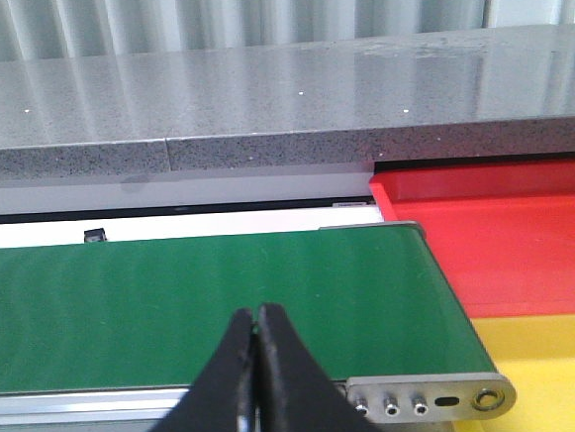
**Question:** Is the red tray @ (497, 222) on the gripper's right or left side?
**Answer:** Easy: right.

**Question:** how far forward must the claw go to be level with the yellow tray @ (531, 349)
Report lengths in centimeters.
**Answer:** Approximately 17.9 centimetres.

**Question:** Which side of the fingers is the yellow tray @ (531, 349) on, and how far over (centimeters)?
**Answer:** Around 18.0 centimetres right.

**Question:** In the tool frame, what's the up-or-down component of the offset to the yellow tray @ (531, 349) from the tool axis (centimeters)?
**Answer:** About 13.0 centimetres down.

**Question:** What distance separates the red tray @ (497, 222) from the camera (centimeters)?
**Answer:** 49.5 centimetres.

